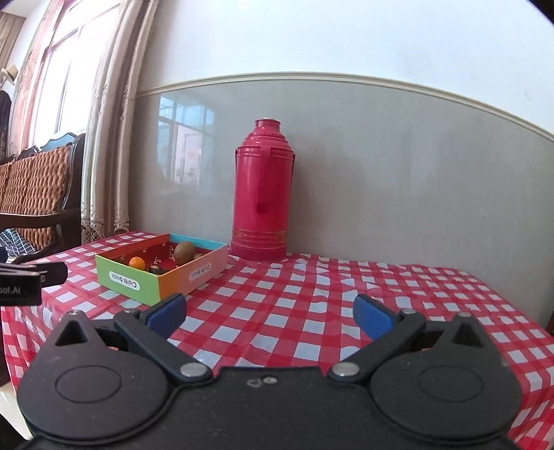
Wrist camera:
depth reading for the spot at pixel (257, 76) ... 70.5 centimeters
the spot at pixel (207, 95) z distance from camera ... 75.6 centimeters
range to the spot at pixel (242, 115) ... 73.9 centimeters
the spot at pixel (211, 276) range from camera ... 49.8 centimeters
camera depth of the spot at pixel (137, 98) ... 82.5 centimeters
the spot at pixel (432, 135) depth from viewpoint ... 60.9 centimeters
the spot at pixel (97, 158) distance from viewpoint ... 72.1 centimeters
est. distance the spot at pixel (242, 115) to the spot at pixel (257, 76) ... 14.1 centimeters
